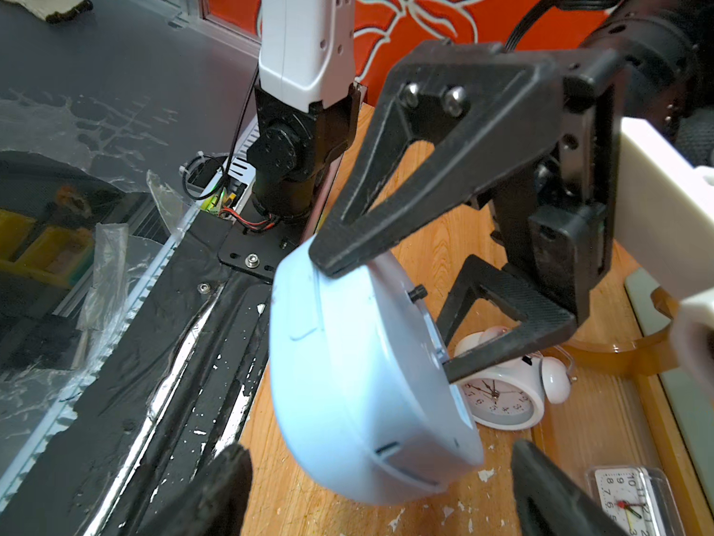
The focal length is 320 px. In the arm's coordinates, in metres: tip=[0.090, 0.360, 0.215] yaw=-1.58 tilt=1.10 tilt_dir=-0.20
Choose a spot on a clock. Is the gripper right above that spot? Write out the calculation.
Clock: at (633, 494)
Where the gripper would land: (292, 491)
Offset right in the image ≈ 0.286 m
Offset up in the image ≈ 0.002 m
Image right, in the arm's axes = (cos(yaw), sin(yaw)) = (cos(-1.58), sin(-1.58)) = (-0.009, -1.000)
Image up, in the arm's axes = (-sin(yaw), cos(yaw)) = (1.000, -0.009)
Move = offset right · image right + offset up · image up = 0.286 · (-0.009, -1.000) + 0.002 · (1.000, -0.009) = (-0.001, -0.286) m
New position = tip + move = (0.090, 0.360) + (-0.001, -0.286) = (0.089, 0.074) m
Length of the move = √((-0.001)² + (-0.286)²) = 0.286 m
Lined up (within 0.02 m)? 0.286 ≥ 0.02, so no
